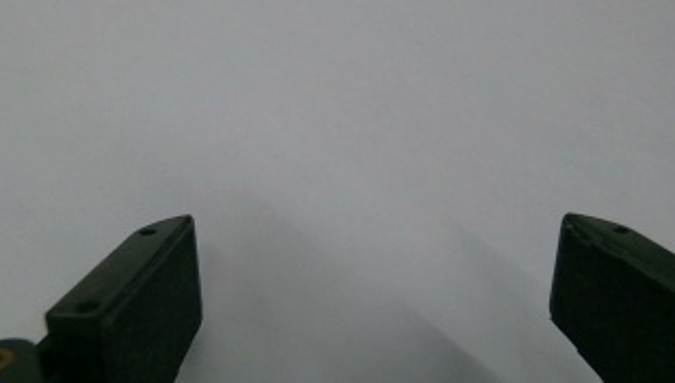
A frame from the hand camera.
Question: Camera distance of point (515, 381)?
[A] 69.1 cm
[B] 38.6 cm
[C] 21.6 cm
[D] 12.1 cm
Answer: [D] 12.1 cm

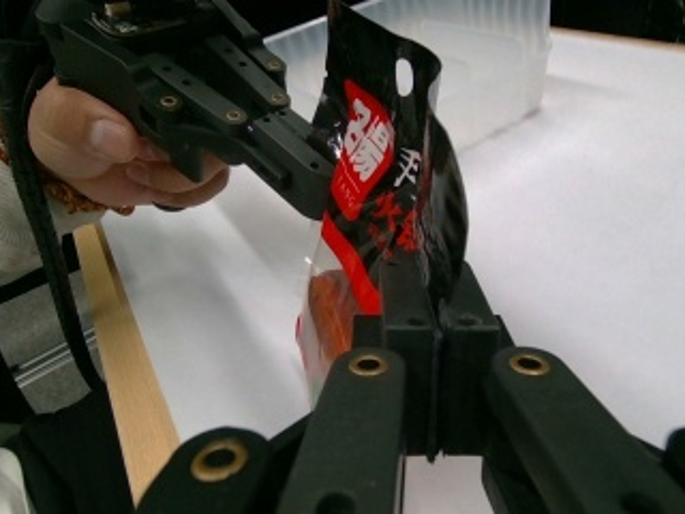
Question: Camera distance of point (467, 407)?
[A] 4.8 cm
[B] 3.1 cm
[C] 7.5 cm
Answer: [C] 7.5 cm

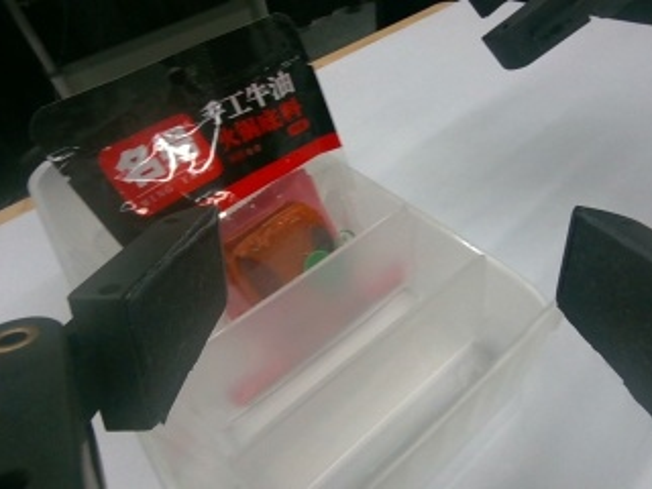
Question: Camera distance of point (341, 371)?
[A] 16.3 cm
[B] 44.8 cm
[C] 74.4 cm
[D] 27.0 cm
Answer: [A] 16.3 cm

